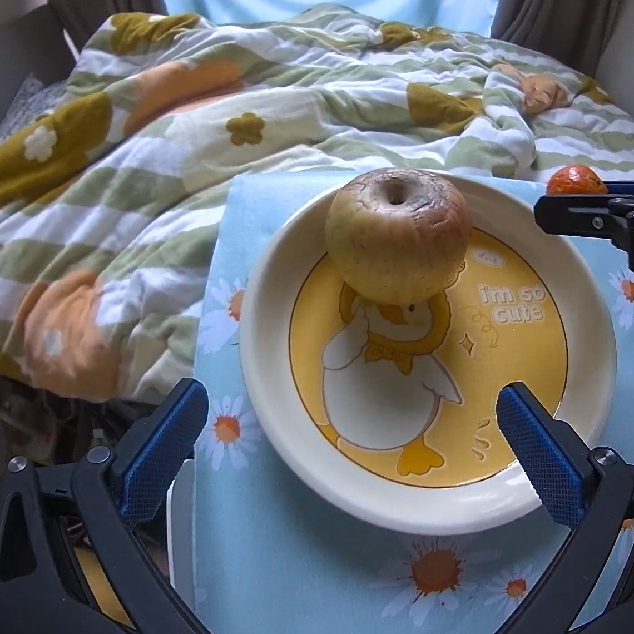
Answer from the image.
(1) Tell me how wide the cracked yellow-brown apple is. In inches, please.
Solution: roughly 2.6 inches
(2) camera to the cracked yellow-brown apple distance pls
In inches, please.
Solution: roughly 5.6 inches
